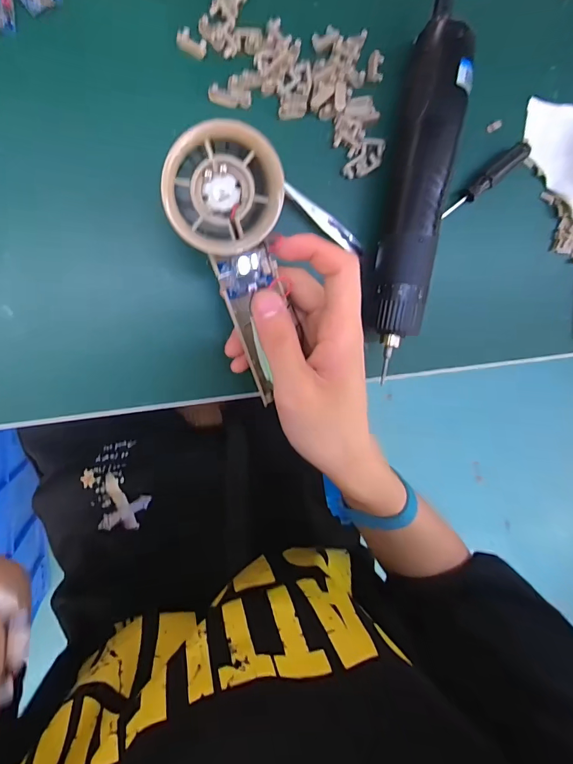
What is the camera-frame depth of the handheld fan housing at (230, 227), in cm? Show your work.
Edges: (274, 149), (262, 400)
Actual size parallel to the image plane ≈ 14.2 cm
Size in the image = √((274 − 262)² + (400 − 149)²) = 251 px
Focal length ≈ 380 px
Depth = focal length × actual size / size in the image = 380 × 14.2 / 251 = 21.5 cm
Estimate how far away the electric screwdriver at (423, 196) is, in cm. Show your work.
Edges: (455, 21), (383, 373)
Actual size parallel to the image plane ≈ 23.8 cm
Size in the image = √((455 − 383)² + (373 − 21)²) = 359 px
Depth = focal length × actual size / size in the image = 380 × 23.8 / 359 = 25.2 cm
